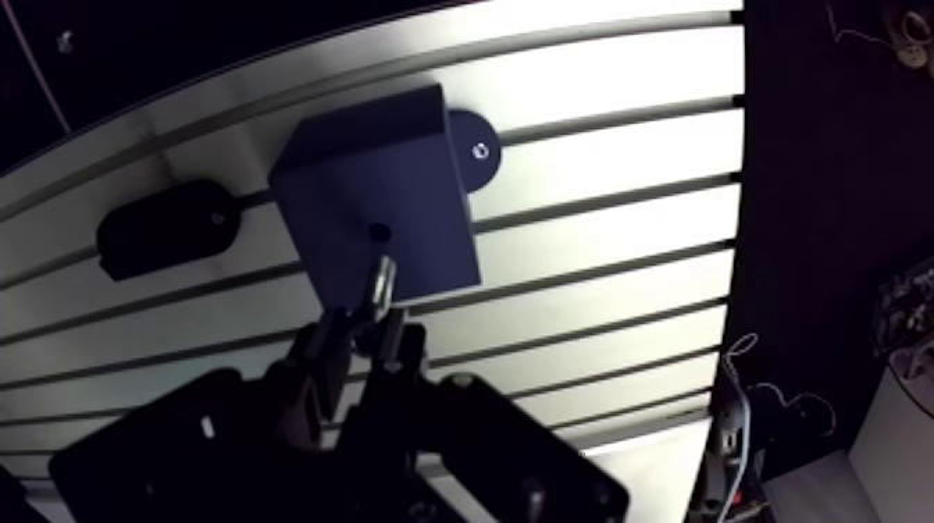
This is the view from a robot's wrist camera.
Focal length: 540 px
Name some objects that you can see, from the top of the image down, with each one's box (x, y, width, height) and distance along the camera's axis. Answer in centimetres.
white slatted panel: [0, 0, 744, 523], 30.5 cm
dark blue box: [270, 86, 211, 221], 20.7 cm
black plastic bracket: [97, 179, 143, 102], 27.1 cm
white cable: [723, 332, 114, 105], 175.3 cm

